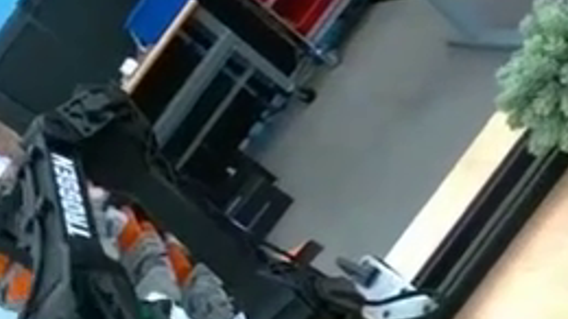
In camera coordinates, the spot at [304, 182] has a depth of 3.7 metres.
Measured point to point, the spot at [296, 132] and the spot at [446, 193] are 3.5 metres apart.
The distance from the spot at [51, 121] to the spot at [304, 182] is 3.2 metres.
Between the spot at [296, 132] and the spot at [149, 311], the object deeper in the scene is the spot at [296, 132].
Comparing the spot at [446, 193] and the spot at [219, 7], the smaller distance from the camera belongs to the spot at [446, 193].
